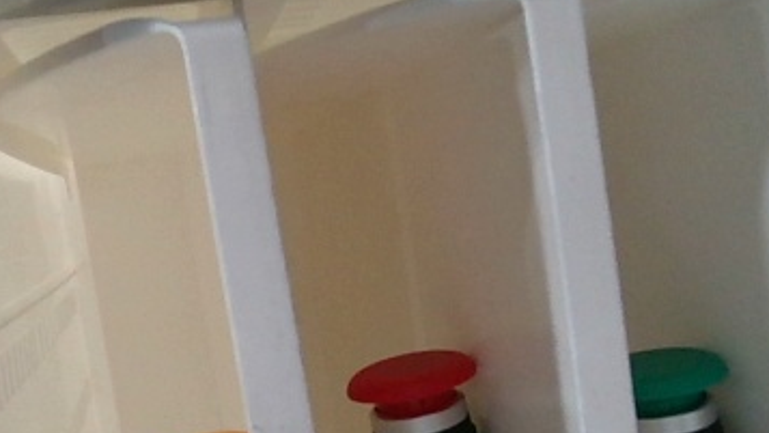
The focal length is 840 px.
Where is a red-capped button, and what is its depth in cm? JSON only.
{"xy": [414, 388], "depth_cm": 23.8}
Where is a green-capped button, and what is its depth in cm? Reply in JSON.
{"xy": [679, 378], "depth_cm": 23.4}
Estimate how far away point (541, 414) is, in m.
0.195
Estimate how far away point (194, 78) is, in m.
0.146
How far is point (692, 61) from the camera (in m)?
0.223
